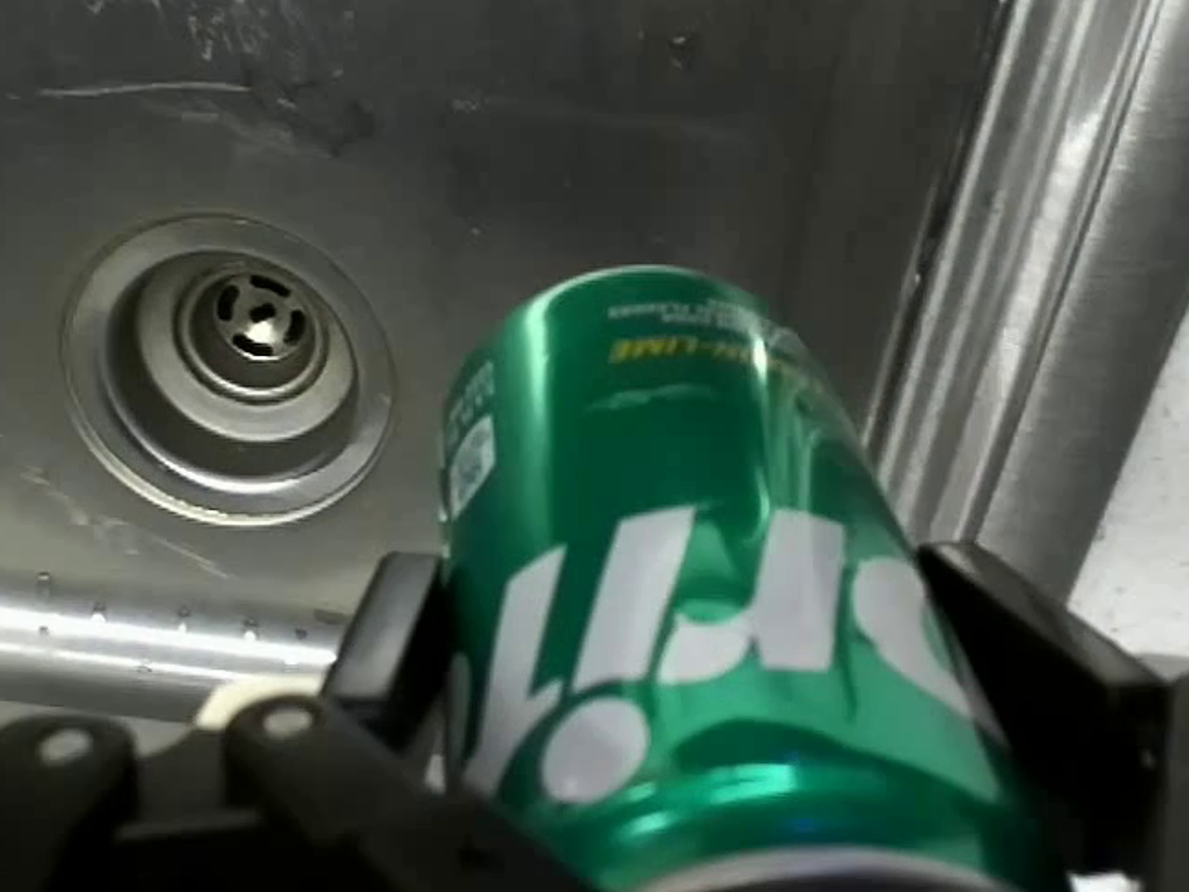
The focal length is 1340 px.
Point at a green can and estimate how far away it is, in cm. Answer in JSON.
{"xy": [722, 725], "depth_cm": 12.0}
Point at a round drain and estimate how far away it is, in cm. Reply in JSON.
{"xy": [224, 336], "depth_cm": 47.3}
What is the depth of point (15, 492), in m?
0.487
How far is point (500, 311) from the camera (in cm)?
43.1
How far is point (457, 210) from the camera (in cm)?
41.5
